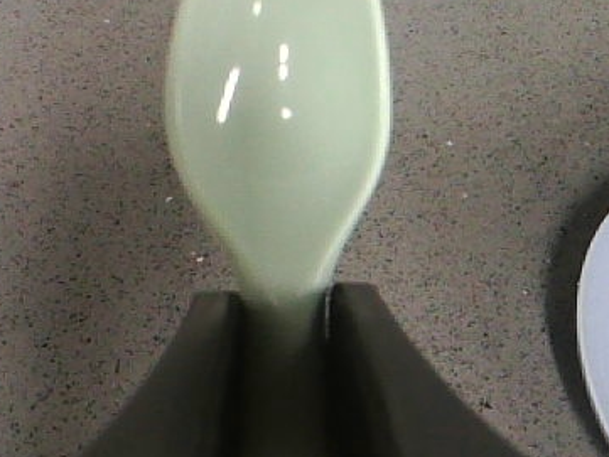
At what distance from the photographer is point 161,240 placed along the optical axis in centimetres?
43.3

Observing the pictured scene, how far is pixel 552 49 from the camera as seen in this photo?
512 mm

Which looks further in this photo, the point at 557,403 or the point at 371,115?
the point at 557,403

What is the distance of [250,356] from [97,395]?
302mm

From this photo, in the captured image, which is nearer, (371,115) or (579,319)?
(371,115)

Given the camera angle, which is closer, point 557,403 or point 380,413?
point 380,413

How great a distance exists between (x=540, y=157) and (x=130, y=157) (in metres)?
0.229

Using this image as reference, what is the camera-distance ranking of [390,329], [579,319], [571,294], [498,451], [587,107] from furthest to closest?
[587,107] → [571,294] → [579,319] → [390,329] → [498,451]

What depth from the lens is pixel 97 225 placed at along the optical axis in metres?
0.432

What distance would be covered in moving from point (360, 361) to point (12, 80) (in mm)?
416

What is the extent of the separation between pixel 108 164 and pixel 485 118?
0.216 m

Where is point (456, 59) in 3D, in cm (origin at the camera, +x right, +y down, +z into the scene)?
(9.2, -10.2, 50.2)

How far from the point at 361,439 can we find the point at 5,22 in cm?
45.1

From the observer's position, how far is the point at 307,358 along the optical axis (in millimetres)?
116

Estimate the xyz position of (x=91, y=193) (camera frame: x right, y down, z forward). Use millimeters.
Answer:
(-112, -18, 439)

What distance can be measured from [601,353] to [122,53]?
0.987 ft

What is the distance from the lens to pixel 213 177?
118 millimetres

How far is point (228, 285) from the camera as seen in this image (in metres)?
0.427

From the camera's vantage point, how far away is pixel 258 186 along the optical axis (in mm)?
117

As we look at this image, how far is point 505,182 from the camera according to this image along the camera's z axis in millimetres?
468

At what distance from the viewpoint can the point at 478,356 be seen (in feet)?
1.394

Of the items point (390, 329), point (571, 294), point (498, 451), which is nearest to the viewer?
point (498, 451)

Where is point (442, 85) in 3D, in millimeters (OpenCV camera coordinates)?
(82, -85, 493)
